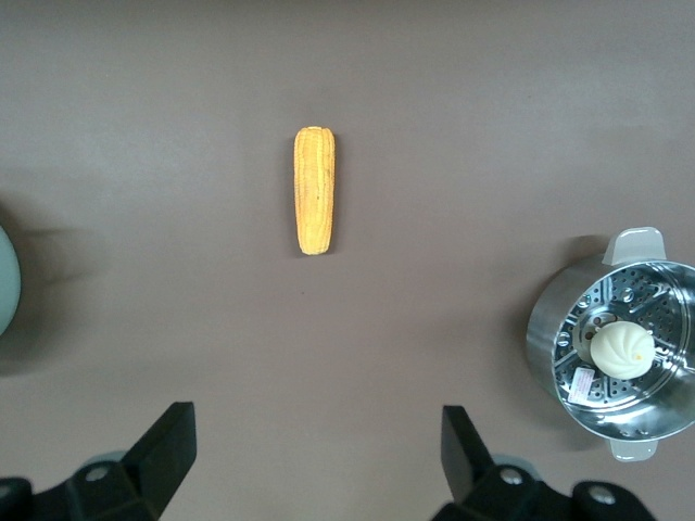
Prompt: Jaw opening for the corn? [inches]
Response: roughly 1.8 inches

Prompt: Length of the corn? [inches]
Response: roughly 6.0 inches

